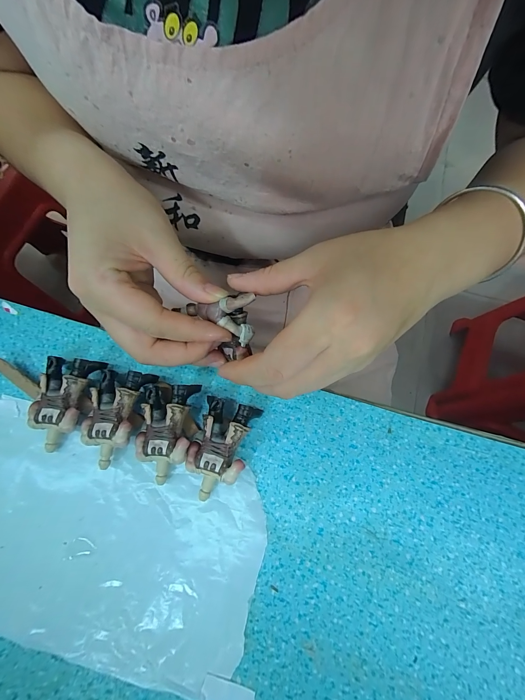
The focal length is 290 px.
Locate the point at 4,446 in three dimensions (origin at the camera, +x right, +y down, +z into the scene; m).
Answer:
(-0.166, 0.062, 0.187)

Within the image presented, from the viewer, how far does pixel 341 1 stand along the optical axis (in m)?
0.12

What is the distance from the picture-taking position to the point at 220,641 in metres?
0.16

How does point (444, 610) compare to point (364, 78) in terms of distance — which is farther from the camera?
point (444, 610)

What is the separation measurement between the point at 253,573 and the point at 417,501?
0.11 meters

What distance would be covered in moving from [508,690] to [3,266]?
2.942 feet

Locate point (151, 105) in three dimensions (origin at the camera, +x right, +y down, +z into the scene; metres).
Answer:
(-0.058, -0.127, 0.151)

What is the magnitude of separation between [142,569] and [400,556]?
0.496ft

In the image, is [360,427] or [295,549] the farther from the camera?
[360,427]

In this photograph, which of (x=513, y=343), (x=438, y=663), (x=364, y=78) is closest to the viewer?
(x=364, y=78)

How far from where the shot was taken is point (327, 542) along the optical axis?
0.17 meters

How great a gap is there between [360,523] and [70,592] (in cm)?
17.1

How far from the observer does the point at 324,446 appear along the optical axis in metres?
0.19

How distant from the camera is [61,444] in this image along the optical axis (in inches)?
7.45

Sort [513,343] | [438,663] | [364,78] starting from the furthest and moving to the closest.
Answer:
[513,343] → [438,663] → [364,78]

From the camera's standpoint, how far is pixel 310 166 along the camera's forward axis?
16.3cm

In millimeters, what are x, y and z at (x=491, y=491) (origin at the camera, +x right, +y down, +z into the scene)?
(146, 90, 185)

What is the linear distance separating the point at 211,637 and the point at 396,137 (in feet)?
0.94

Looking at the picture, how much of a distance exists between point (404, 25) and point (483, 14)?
30 mm

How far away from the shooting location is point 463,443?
0.20 meters

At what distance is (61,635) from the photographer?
0.16m

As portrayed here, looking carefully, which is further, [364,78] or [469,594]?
[469,594]

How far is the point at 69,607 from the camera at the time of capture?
0.16m
